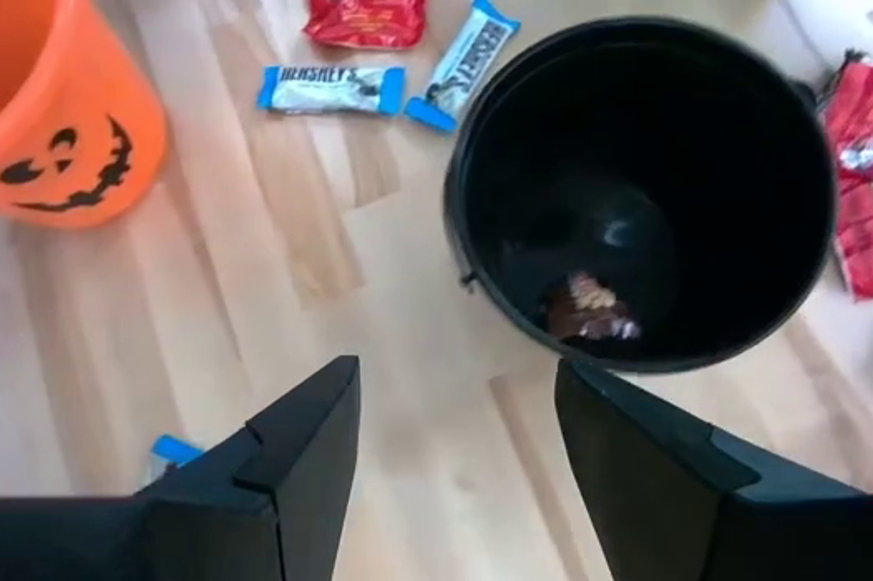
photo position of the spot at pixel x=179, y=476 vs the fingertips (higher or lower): lower
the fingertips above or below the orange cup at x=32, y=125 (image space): below
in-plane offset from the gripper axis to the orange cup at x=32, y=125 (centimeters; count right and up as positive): (-18, 4)
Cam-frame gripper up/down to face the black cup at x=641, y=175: up
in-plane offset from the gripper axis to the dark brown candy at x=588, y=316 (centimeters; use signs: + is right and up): (6, -4)
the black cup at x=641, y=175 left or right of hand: right
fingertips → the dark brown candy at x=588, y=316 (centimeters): 15
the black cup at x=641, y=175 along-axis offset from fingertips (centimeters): 22
